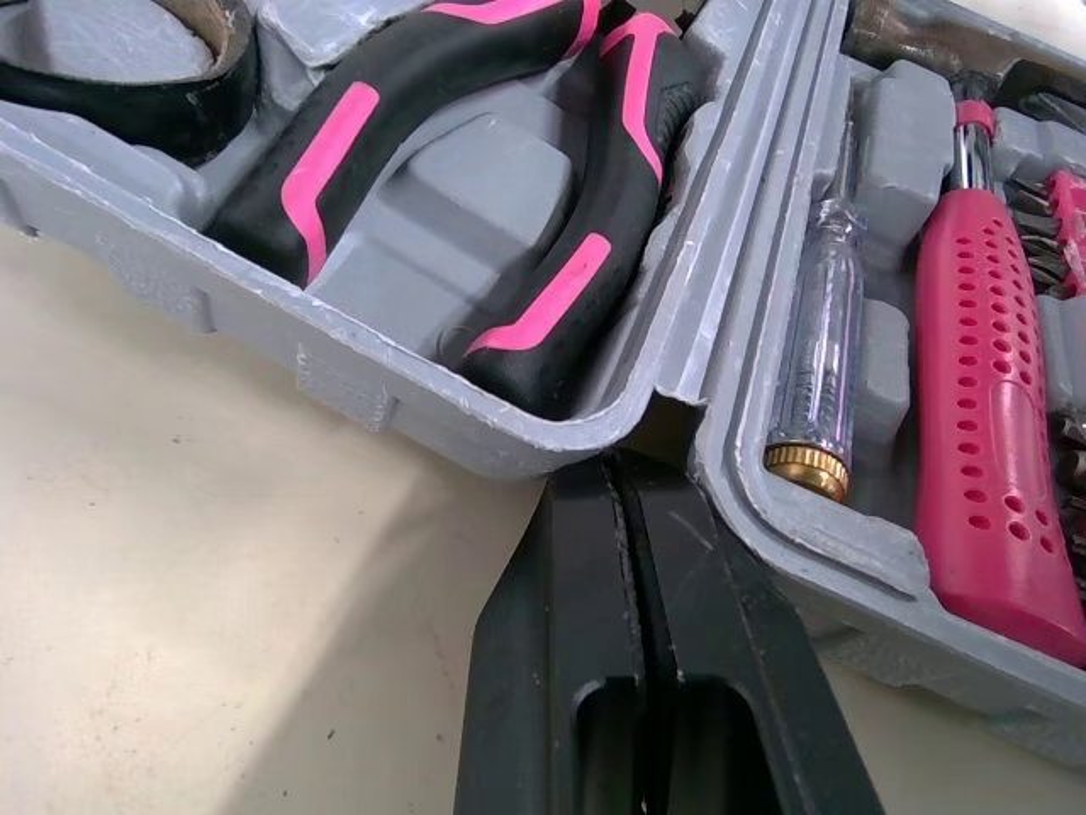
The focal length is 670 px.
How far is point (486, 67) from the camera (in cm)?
11.1
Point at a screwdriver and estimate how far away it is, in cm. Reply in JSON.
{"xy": [990, 535], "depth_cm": 8.6}
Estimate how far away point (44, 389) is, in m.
0.09
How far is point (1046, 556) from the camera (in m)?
0.08
